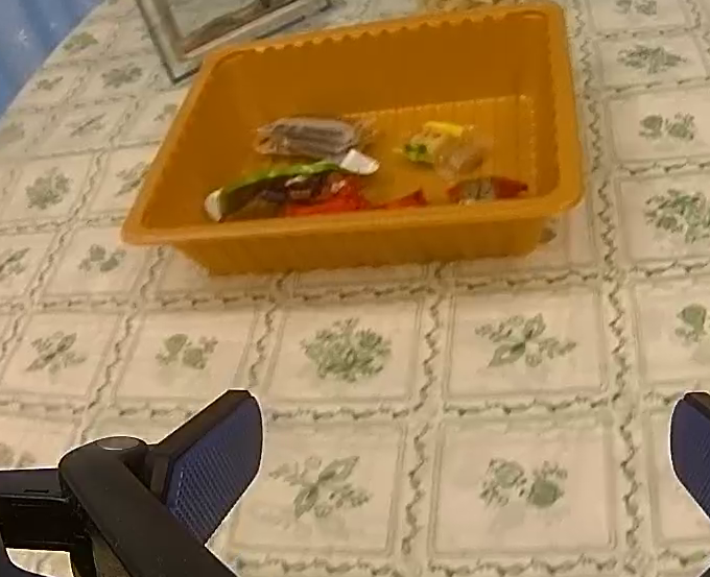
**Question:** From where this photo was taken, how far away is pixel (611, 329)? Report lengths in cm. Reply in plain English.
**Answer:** From the viewpoint of this photo, pixel (611, 329) is 39.5 centimeters away.

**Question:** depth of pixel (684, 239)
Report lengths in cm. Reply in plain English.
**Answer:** In this image, the depth of pixel (684, 239) is roughly 42.2 centimeters.

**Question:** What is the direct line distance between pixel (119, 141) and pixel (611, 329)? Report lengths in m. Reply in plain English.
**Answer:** The vector from pixel (119, 141) to pixel (611, 329) has a length of 0.453 meters.

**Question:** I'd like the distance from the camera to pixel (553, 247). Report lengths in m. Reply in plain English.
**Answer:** From the lens, pixel (553, 247) is about 0.446 meters away.

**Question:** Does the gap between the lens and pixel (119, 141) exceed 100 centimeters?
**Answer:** no

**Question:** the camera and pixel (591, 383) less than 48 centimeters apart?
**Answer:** yes

